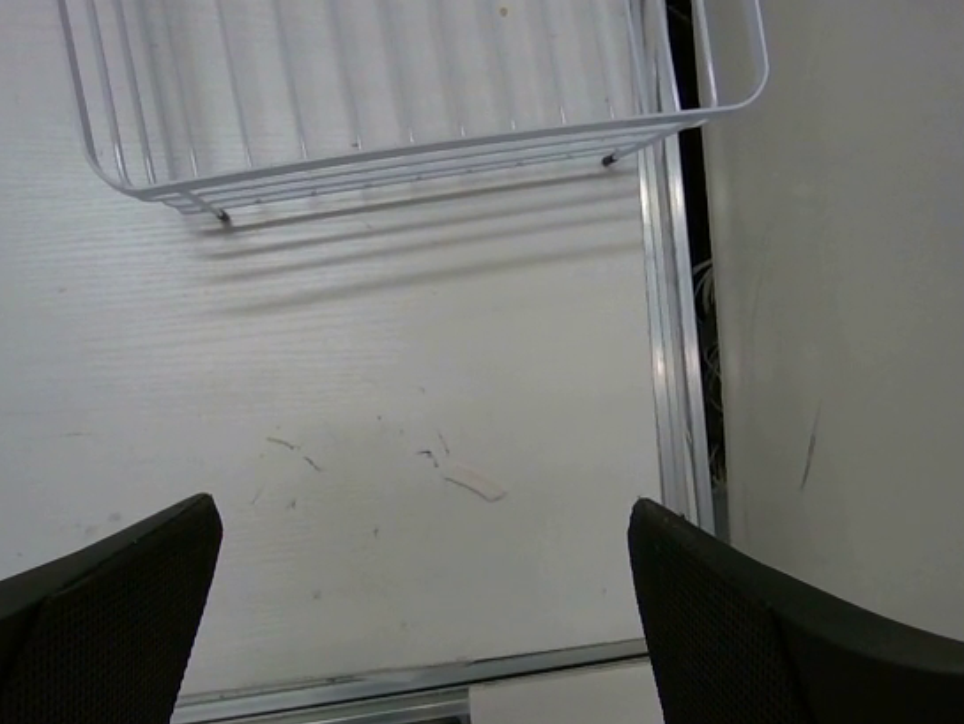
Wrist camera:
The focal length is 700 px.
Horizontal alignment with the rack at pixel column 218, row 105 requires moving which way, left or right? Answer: left
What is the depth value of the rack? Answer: 39.6 centimeters
